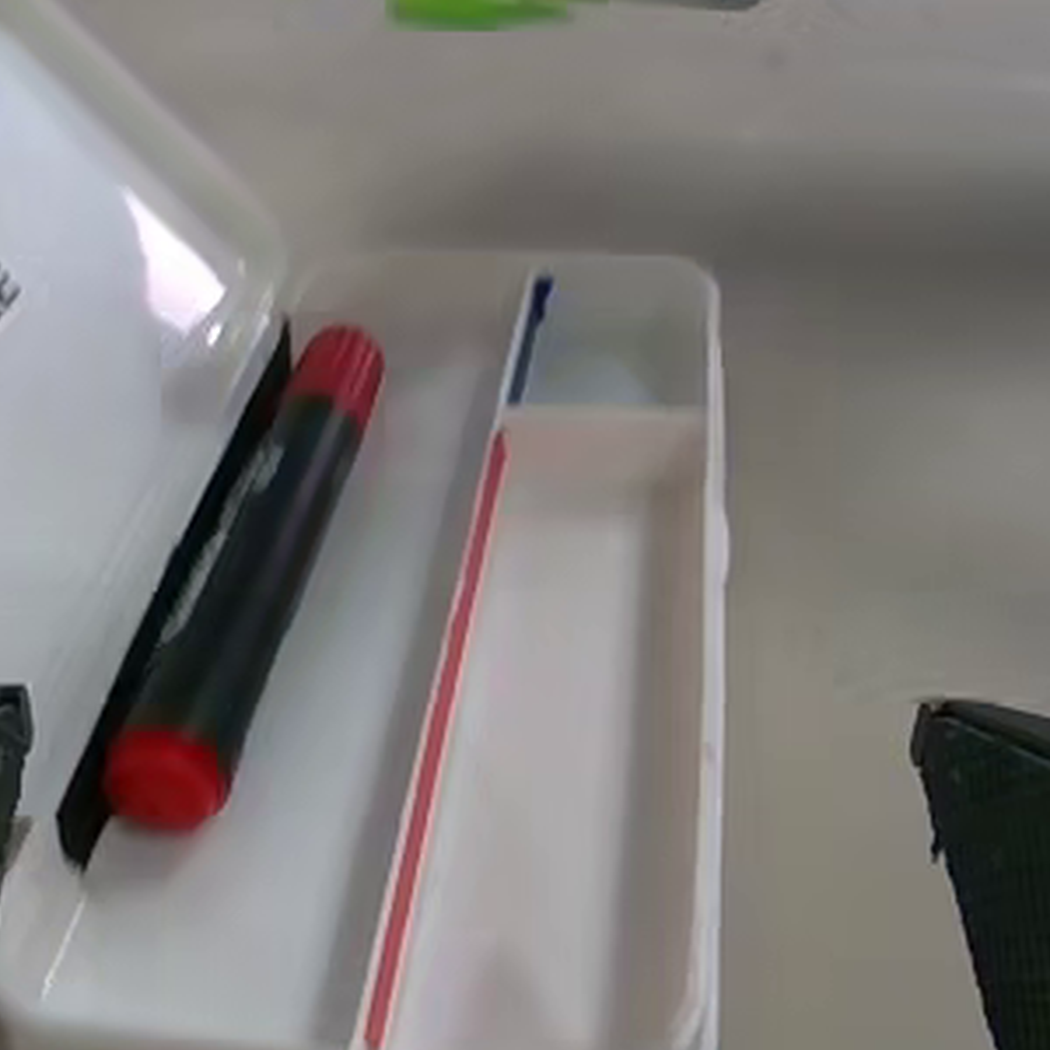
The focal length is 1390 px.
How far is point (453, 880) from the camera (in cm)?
18.8
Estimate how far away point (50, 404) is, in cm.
22.1
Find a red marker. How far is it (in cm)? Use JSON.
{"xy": [169, 761], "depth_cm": 19.0}
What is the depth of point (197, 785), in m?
0.191
